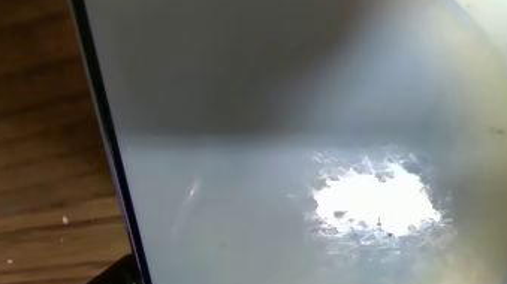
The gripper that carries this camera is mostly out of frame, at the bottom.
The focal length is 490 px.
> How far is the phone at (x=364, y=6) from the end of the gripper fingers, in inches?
2.3 inches
